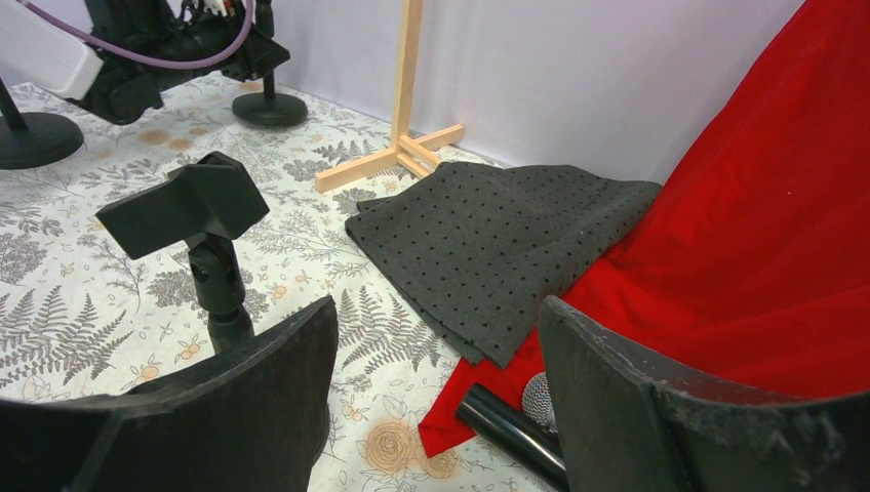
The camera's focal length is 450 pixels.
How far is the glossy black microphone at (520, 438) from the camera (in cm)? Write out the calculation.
True size ≈ 3.2 cm
Endpoints: (509, 454), (533, 421)
Apparent size = sqrt((533 - 509)^2 + (454 - 421)^2) = 41 px
Depth = focal length * true size / apparent size = 450 * 3.2 / 41 = 35.1 cm
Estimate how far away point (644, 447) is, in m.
0.072
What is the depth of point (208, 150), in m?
0.606
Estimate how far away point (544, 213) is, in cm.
54.2
